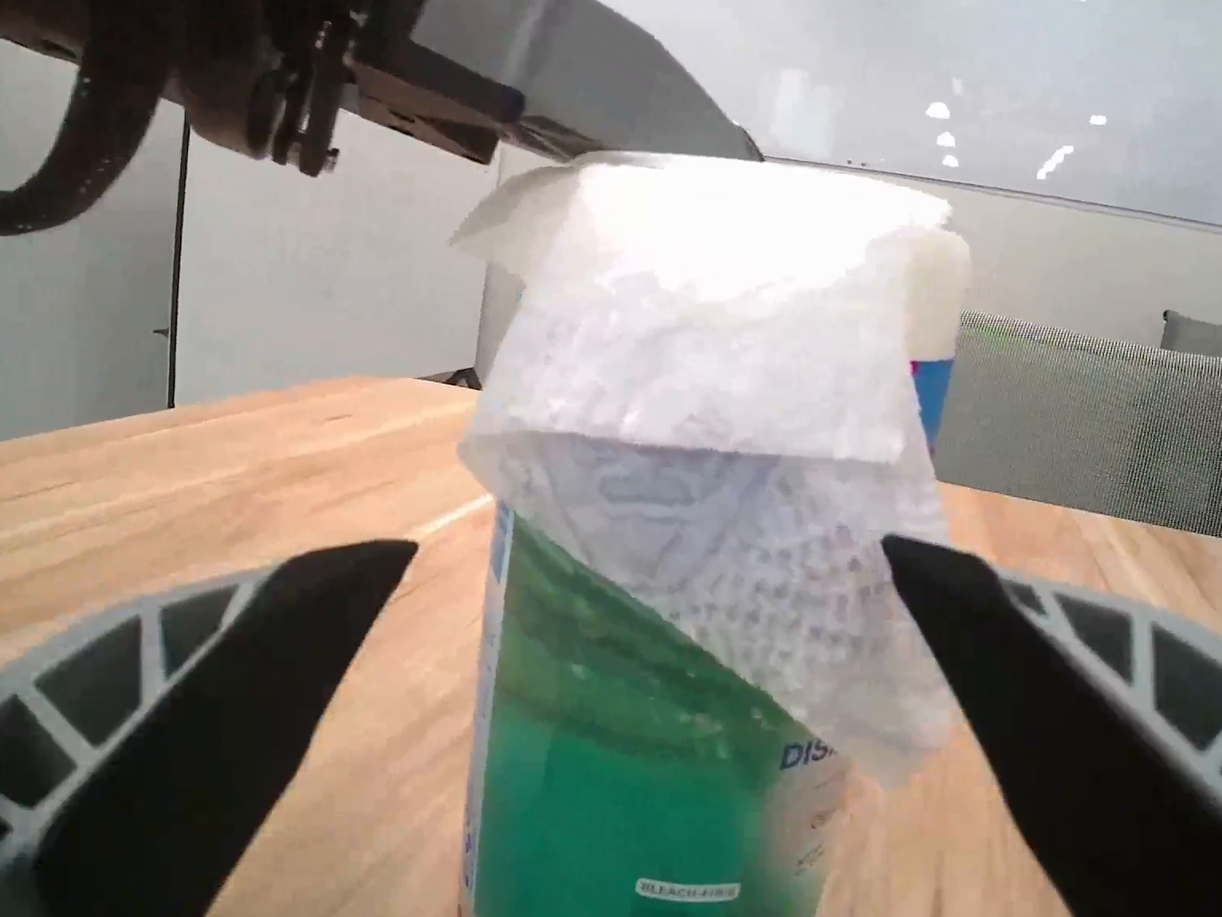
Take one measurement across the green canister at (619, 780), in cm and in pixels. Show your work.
True size ≈ 9.0 cm
Opposite edges: (471, 764), (840, 804)
Apparent size = √((840 - 471)² + (804 - 764)²) = 371 px
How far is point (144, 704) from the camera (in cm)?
6.5
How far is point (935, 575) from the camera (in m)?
0.095
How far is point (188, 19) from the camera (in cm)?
12.3
